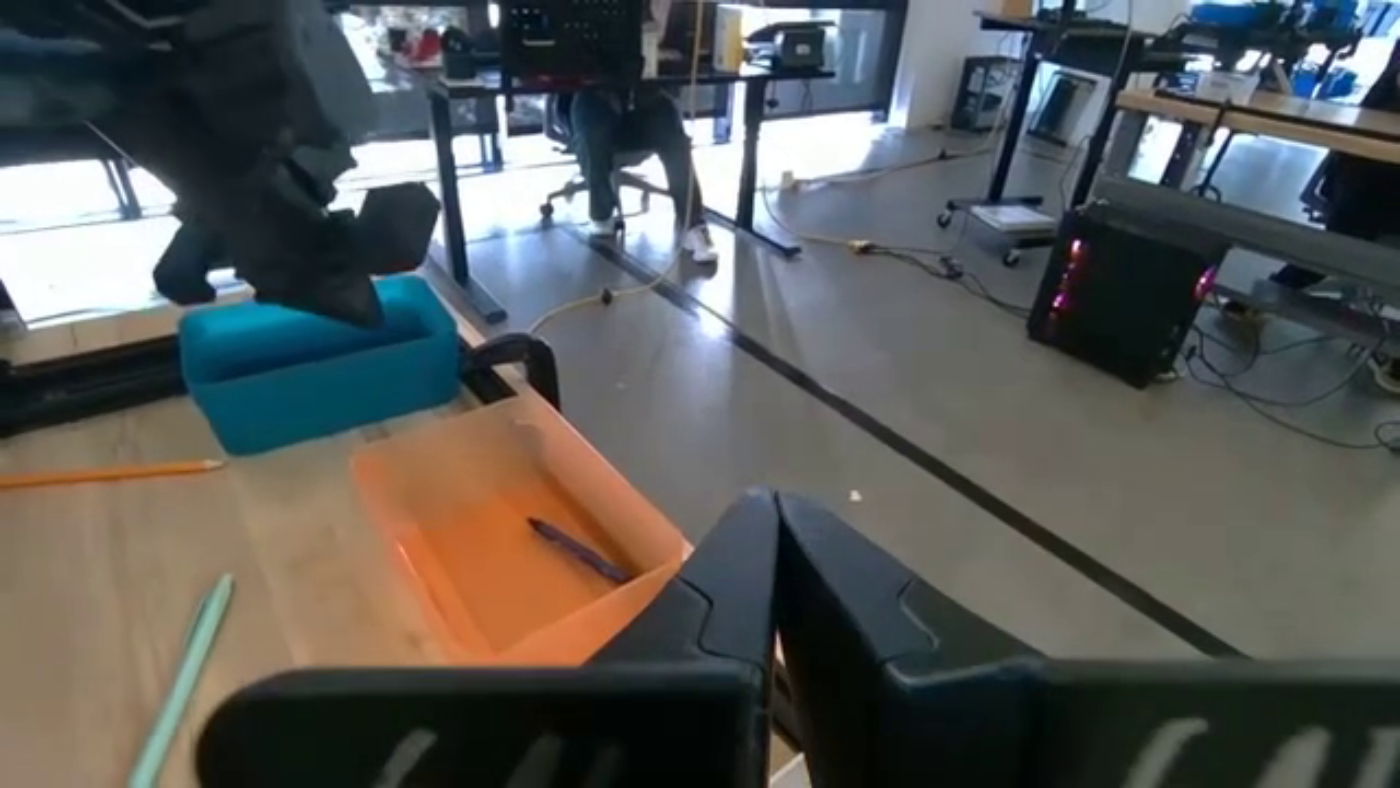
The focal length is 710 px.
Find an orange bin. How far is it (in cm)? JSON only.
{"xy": [497, 467], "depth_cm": 49.6}
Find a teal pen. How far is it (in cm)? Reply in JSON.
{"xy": [211, 609], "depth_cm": 39.8}
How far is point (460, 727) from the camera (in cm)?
3.6
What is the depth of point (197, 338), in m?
0.540
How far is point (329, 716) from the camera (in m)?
0.035
